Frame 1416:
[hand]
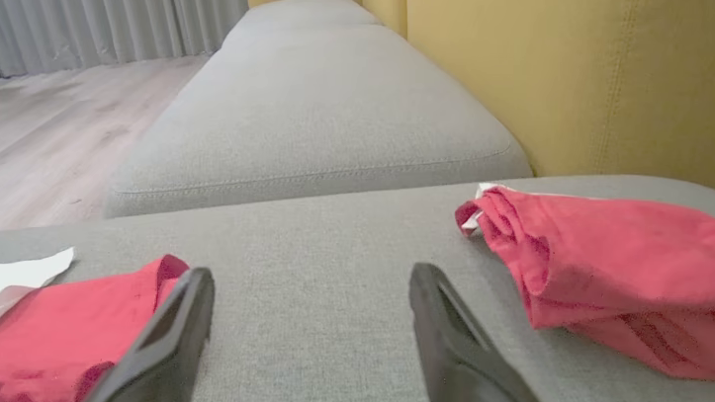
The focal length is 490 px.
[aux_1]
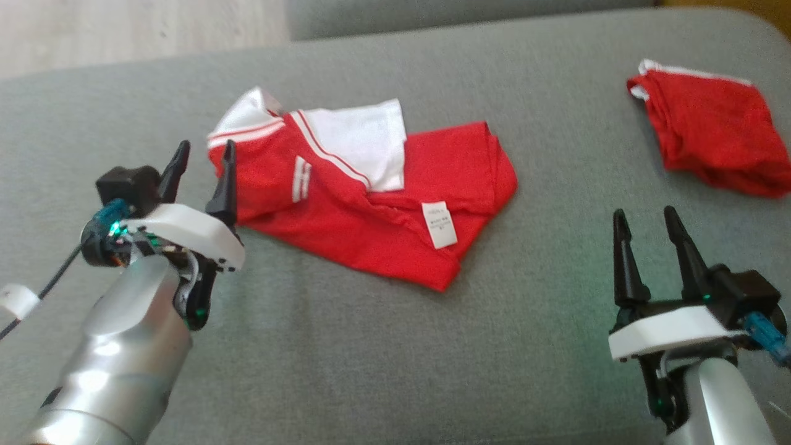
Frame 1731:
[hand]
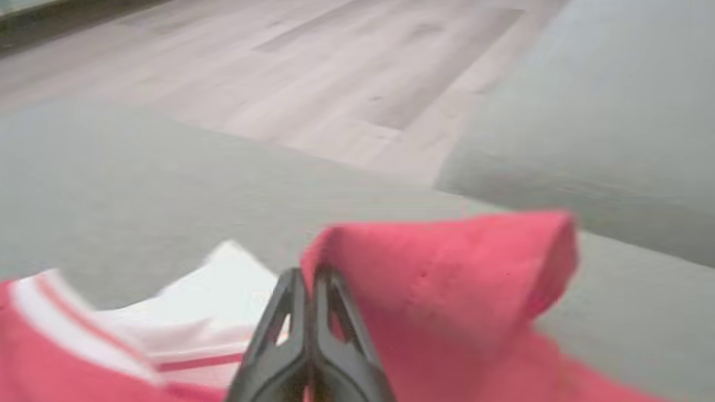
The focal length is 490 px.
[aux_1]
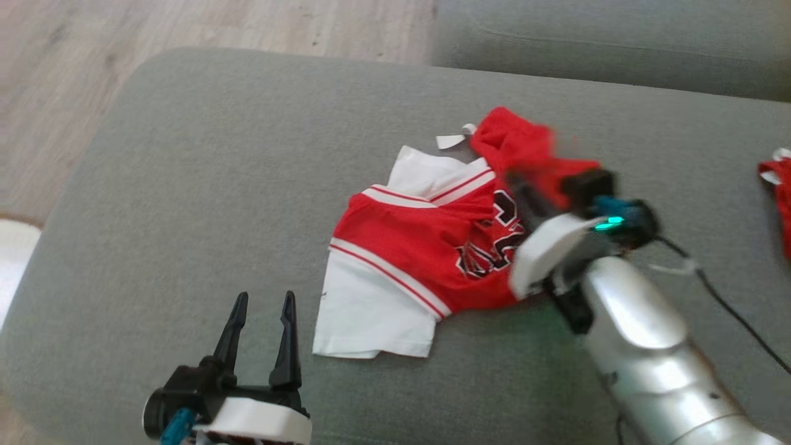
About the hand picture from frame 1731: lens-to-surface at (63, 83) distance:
1490 mm
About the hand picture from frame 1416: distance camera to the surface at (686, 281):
215 mm
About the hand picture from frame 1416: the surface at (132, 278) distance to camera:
276 mm
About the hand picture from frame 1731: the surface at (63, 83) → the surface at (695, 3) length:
1603 mm
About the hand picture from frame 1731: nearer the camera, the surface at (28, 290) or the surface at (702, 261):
The surface at (28, 290)
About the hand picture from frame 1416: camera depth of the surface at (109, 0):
3363 mm
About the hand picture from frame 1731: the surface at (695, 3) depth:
802 mm
